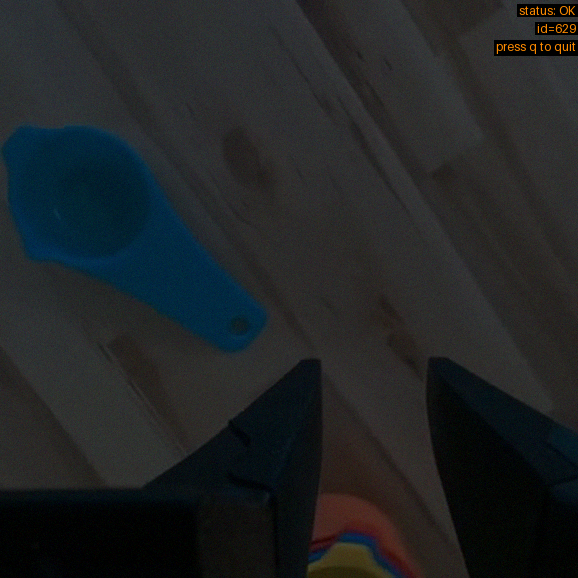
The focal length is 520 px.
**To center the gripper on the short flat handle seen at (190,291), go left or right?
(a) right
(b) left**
b

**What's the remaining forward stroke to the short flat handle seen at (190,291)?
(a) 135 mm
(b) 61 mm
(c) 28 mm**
a

